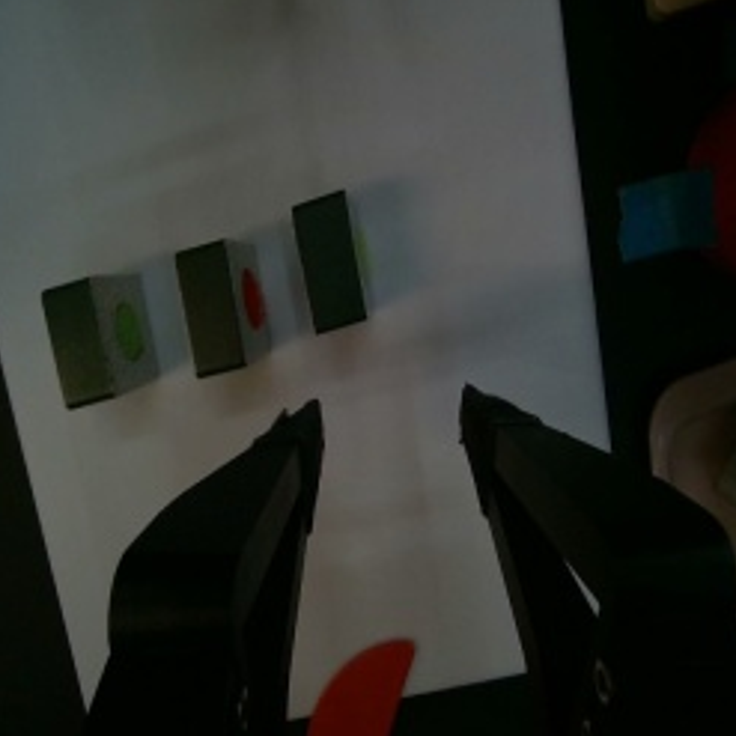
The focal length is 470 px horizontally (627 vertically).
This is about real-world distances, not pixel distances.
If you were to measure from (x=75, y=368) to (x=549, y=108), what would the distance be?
8.19 inches

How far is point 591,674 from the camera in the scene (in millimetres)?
80

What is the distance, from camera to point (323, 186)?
0.203m

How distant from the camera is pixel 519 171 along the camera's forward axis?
0.197m

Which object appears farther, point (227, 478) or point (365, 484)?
point (365, 484)

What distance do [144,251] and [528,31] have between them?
0.597 ft

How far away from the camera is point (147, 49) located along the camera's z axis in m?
0.202

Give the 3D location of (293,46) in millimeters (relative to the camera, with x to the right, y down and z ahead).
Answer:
(-32, -103, 197)

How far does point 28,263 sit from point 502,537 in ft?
0.747

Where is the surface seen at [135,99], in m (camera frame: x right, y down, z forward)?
(-0.103, -0.089, 0.204)

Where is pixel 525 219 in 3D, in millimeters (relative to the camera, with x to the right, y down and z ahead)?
(68, -48, 199)

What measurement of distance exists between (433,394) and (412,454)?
0.90 inches

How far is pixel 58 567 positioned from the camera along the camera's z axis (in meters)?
0.234

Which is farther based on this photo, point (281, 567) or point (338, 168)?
point (338, 168)

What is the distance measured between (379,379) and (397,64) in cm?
10.2

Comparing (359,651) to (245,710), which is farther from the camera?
(359,651)

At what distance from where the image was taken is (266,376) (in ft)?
0.705

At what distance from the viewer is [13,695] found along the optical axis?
0.245 metres

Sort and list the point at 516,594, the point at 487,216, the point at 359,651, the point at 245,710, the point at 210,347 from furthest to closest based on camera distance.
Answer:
the point at 359,651 → the point at 487,216 → the point at 210,347 → the point at 516,594 → the point at 245,710

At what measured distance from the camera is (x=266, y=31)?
197mm

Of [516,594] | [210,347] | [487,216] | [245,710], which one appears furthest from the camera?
[487,216]

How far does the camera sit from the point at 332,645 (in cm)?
22.8
